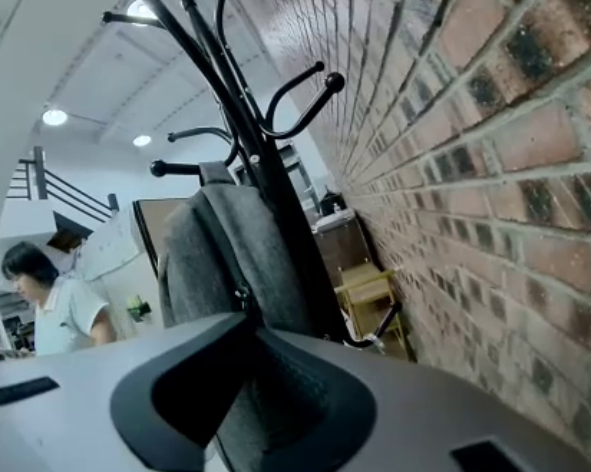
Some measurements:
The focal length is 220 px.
Of the spot at (377,246) and the spot at (418,323), which sits deeper in the scene?
the spot at (377,246)

As seen in the photo, which lies farther from the camera: the spot at (142,161) or the spot at (142,221)?
the spot at (142,161)

Estimate the camera's range to the spot at (161,75). Answer in metres. A rough figure will do.
3.3 metres

What is the true 3D distance from the spot at (142,221) to the spot at (161,75)? Answer in metres. A rough figure will do.
4.2 metres

Quick one: depth of the spot at (135,286)? Answer in metres. A rough figure will do.
1.4 metres

Where along the depth axis is the spot at (208,99), counting from the camera? Answer in metres. A rough figure will do.
4.4 metres

I need the actual distance from the spot at (142,161) to the spot at (135,286), not the on-screen one. Answer in metres. A rough figure will do.
5.0 metres

Could you work out the distance between the spot at (418,323) and the spot at (377,246)? Answer in metres. A rough figure will do.
0.7 metres

